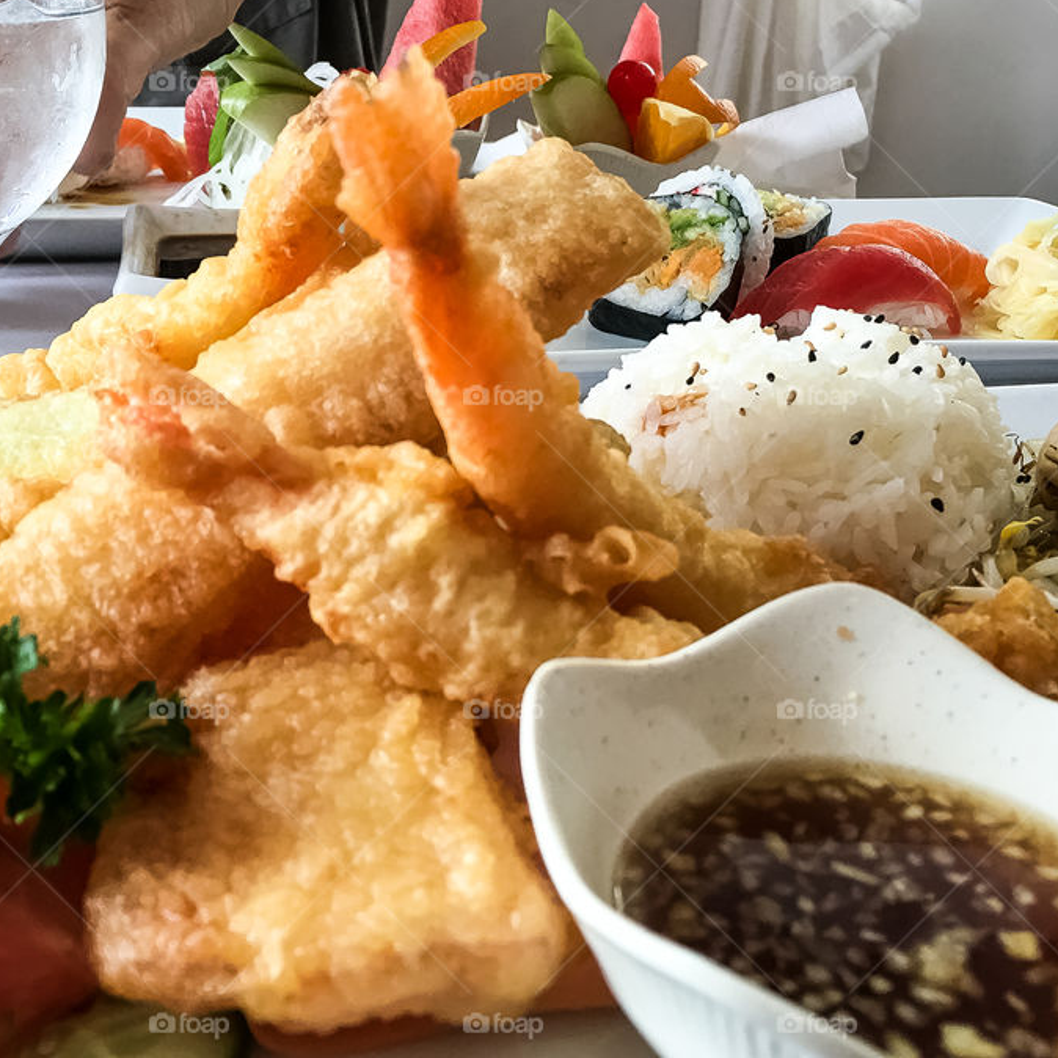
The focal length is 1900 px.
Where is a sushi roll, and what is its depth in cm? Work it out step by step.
Position in the image: (694, 256)
Edges: (625, 335), (754, 187)
Apparent size = sqrt((754 - 625)^2 + (335 - 187)^2) = 196 px
True size: about 5.5 cm
Depth = focal length * true size / apparent size = 1900 * 5.5 / 196 = 53.3 cm
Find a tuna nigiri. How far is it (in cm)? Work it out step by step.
Position in the image: (854, 291)
Edges: (746, 297), (953, 295)
Apparent size = sqrt((953 - 746)^2 + (297 - 295)^2) = 207 px
True size: about 5.7 cm
Depth = focal length * true size / apparent size = 1900 * 5.7 / 207 = 52.3 cm
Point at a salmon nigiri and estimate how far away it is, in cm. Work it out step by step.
Position in the image: (926, 251)
Edges: (845, 226), (989, 281)
Apparent size = sqrt((989 - 845)^2 + (281 - 226)^2) = 154 px
True size: about 4.6 cm
Depth = focal length * true size / apparent size = 1900 * 4.6 / 154 = 56.8 cm
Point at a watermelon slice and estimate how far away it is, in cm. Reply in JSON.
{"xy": [441, 13], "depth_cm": 73.9}
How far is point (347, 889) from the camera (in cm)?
30.9
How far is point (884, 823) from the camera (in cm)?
32.9
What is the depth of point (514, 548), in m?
0.332
